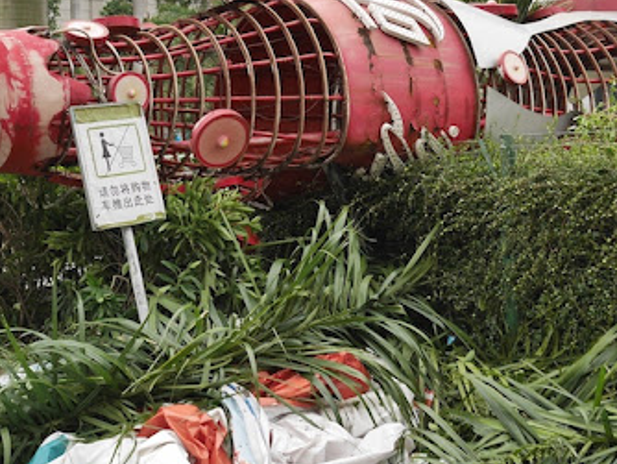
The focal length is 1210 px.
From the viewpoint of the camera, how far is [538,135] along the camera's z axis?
9.14m

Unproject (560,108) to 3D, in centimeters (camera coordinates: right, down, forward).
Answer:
(210, -103, 989)

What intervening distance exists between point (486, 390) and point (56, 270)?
3.11m

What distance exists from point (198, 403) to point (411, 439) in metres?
1.15

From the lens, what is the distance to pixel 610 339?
6.80 meters

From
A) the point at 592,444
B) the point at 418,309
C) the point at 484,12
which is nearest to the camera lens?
the point at 592,444

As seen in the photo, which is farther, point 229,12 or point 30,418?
point 229,12

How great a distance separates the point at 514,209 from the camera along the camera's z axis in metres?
7.44

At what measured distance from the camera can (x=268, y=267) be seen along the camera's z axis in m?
8.72

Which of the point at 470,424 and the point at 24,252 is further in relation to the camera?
the point at 24,252

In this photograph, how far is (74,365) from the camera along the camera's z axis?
6.54 metres

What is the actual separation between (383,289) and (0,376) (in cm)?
233

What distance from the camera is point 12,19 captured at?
13540mm

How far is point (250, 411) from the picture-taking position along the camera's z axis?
250 inches

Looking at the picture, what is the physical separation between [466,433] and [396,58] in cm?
327

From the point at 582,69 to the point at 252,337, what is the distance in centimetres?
441

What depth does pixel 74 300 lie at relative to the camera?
26.9 ft

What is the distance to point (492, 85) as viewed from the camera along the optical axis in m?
9.37

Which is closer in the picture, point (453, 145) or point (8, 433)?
point (8, 433)

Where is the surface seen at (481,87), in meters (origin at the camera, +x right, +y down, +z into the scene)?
(1.35, -1.12, 9.32)

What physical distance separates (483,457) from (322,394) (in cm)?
101

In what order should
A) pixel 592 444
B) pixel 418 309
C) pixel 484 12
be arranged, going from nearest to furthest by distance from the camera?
pixel 592 444 → pixel 418 309 → pixel 484 12

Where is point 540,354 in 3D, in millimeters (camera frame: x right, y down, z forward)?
(1386, 731, 7183)
